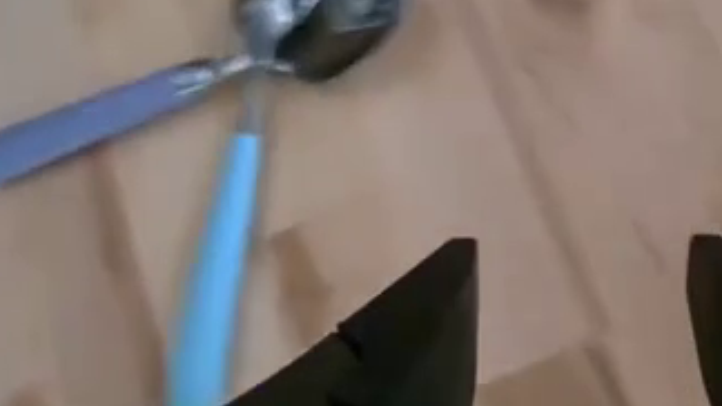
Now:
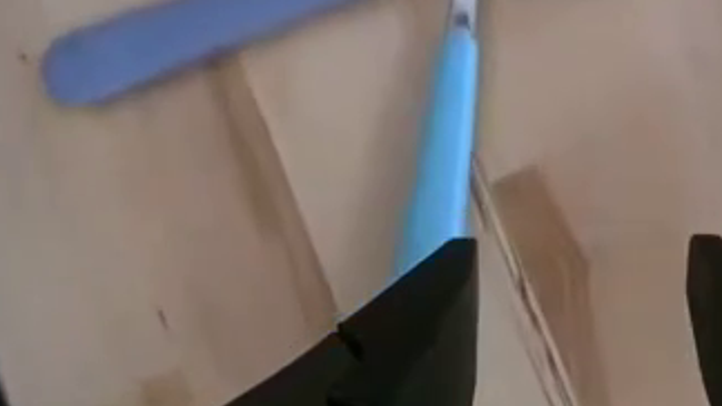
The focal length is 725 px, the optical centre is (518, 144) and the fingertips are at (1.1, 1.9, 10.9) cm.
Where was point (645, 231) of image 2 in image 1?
[365, 268]
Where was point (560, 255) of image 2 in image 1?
[309, 287]
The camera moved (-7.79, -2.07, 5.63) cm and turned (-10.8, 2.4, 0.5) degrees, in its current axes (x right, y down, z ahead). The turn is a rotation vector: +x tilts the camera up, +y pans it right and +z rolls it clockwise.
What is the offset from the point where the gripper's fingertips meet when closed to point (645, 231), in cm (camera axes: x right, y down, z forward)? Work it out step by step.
Match in image 1: (365, 268)
Lens distortion: small
With the camera's turn undone = (365, 268) rotated by (10.8, -2.4, -0.5) degrees = (336, 132)
Parallax in x = 336 − 645 = -309 px
Pixels from centre = 336 − 518 = -182 px
Depth = (focal length × move right − pixels from centre × move ahead) / parallax = (725 × (-7.79) − (-182) × 5.63) / (-309) = (-5647.75 − (-1024.66)) / (-309) = -4623.09 / (-309) = 15.0 cm
Right of the camera = (x − centre x) × depth / focal length = (645 − 518) × 15.0 / 725 = 2.6 cm
Down from the camera = (y − centre y) × depth / focal length = (231 − 144) × 15.0 / 725 = 1.8 cm
Offset = (right, down, depth) − fingertips = (2.6, 1.8, 15.0) − (1.1, 1.9, 10.9) = (1.5, -0.1, 4.1) cm
Between the fingers? no
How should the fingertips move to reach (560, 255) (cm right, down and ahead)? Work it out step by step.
Match in image 1: (309, 287)
Lens distortion: small
With the camera's turn undone = (309, 287) rotated by (10.8, -2.4, -0.5) degrees = (281, 151)
Parallax in x = 281 − 560 = -279 px
Pixels from centre = 281 − 518 = -237 px
Depth = (focal length × move right − pixels from centre × move ahead) / parallax = (725 × (-7.79) − (-237) × 5.63) / (-279) = (-5647.75 − (-1334.31)) / (-279) = -4313.44 / (-279) = 15.5 cm
Right of the camera = (x − centre x) × depth / focal length = (560 − 518) × 15.5 / 725 = 0.9 cm
Down from the camera = (y − centre y) × depth / focal length = (255 − 144) × 15.5 / 725 = 2.4 cm
Offset = (right, down, depth) − fingertips = (0.9, 2.4, 15.5) − (1.1, 1.9, 10.9) = (-0.2, 0.5, 4.6) cm
Between the fingers? no
